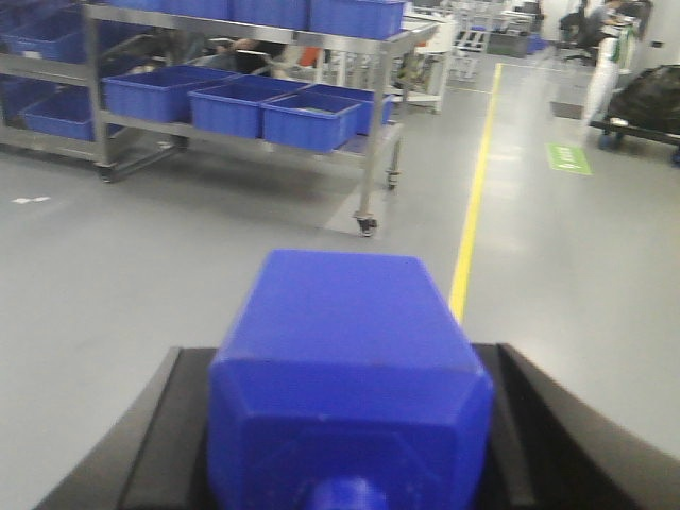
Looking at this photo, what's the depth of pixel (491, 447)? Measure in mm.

Approx. 86 millimetres.

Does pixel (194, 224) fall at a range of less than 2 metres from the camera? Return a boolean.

False

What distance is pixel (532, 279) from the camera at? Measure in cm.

Approx. 224.9 centimetres.

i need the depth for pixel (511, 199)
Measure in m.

Approx. 3.072 metres.

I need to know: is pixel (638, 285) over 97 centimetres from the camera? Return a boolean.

True

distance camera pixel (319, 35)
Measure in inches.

Approx. 86.8 inches.

